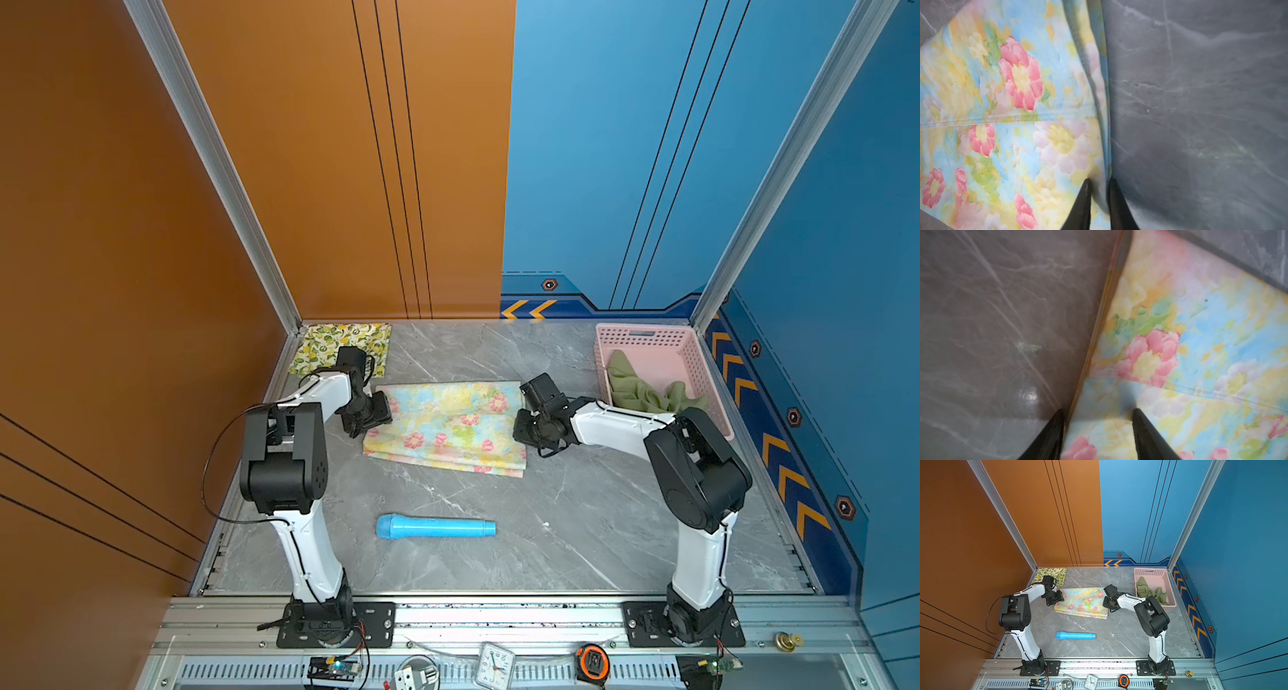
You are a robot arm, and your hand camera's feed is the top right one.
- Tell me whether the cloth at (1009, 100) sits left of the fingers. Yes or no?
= yes
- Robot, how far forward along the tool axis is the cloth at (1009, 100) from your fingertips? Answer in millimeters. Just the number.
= 41
